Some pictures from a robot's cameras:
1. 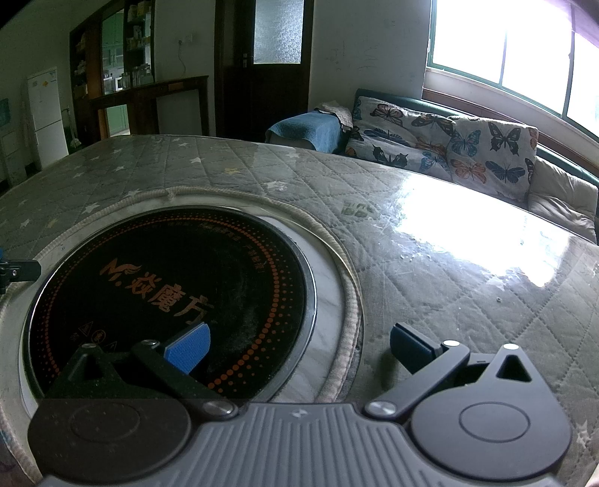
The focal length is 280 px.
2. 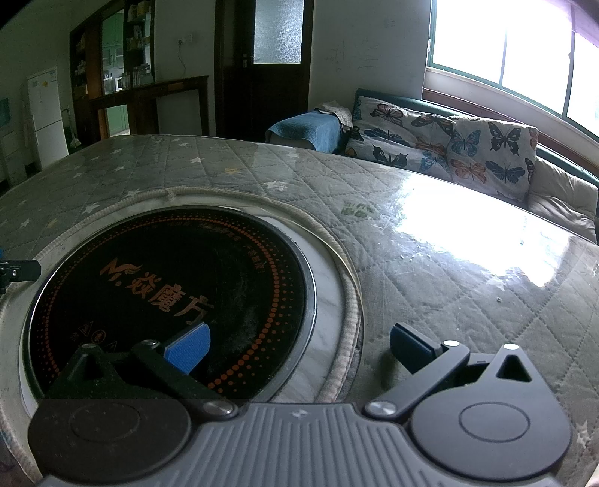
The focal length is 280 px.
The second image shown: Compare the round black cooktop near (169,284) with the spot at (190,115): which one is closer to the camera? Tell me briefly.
The round black cooktop near (169,284), I think.

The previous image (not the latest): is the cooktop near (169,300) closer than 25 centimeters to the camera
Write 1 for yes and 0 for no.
1

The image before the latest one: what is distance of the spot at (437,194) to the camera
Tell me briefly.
Depth: 33.9 centimeters.

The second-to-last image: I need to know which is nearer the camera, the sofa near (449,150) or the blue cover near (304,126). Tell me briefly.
The closer one is the blue cover.

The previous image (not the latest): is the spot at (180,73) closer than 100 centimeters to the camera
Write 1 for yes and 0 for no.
0

